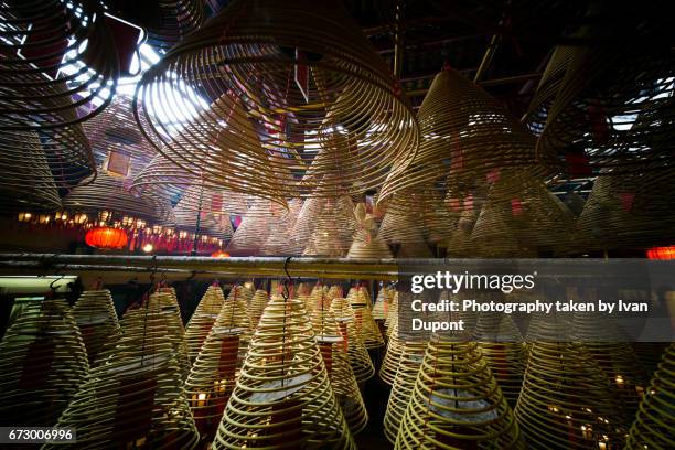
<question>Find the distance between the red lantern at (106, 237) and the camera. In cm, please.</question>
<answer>309.6 centimetres.</answer>
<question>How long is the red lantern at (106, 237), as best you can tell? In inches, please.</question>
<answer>15.4 inches.</answer>
